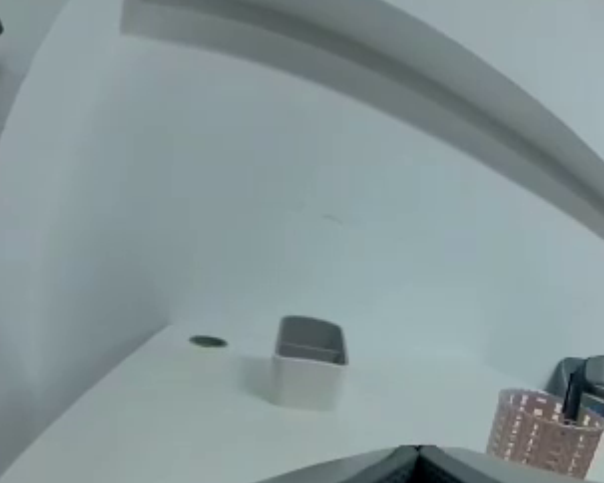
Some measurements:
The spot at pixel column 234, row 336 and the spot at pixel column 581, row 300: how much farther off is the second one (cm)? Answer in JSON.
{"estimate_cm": 18}
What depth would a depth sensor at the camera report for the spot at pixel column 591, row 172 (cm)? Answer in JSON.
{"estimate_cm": 73}
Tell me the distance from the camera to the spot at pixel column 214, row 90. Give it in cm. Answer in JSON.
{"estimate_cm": 67}
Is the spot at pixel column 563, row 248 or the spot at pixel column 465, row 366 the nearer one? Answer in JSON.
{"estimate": "spot at pixel column 465, row 366"}
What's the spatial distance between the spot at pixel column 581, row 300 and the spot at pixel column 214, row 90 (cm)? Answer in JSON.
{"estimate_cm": 135}
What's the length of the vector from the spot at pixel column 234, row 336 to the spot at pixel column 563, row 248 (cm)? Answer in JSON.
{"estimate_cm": 107}
